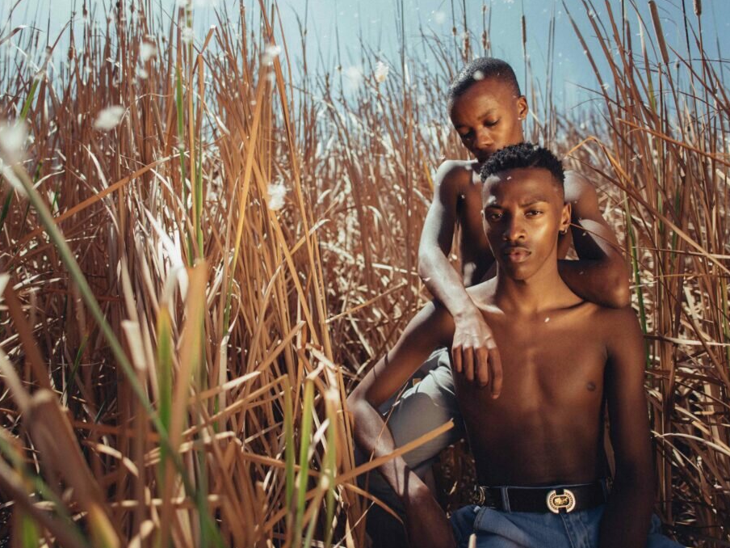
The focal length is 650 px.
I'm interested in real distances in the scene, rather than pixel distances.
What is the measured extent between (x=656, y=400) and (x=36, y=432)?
1.23 m

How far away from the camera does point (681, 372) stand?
122cm

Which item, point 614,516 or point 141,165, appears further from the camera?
point 141,165

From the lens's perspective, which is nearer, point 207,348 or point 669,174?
point 207,348

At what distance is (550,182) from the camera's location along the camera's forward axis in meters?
0.95

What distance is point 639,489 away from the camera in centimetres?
91

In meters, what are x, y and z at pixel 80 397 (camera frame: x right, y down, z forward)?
(-0.55, 0.24, 1.28)

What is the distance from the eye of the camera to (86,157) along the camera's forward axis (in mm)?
1379

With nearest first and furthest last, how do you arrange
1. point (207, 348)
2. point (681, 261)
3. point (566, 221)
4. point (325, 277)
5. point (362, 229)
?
point (207, 348), point (566, 221), point (681, 261), point (362, 229), point (325, 277)

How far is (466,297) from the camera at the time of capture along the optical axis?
988 mm

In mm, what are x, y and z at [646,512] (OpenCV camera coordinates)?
(392, 331, 899)

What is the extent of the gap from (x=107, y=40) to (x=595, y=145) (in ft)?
8.80

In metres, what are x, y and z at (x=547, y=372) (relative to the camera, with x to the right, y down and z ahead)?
(0.27, 0.15, 0.96)

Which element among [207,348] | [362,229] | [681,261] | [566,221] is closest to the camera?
[207,348]

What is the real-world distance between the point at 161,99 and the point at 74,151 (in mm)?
264

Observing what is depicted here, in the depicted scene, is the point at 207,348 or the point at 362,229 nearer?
the point at 207,348

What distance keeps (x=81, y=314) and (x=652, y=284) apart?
1137 mm

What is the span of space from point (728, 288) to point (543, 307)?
88 centimetres

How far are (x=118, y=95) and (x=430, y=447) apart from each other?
100 cm

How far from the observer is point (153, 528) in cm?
60

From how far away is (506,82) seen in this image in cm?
128

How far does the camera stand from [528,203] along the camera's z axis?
3.04ft

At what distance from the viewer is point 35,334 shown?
1320 millimetres
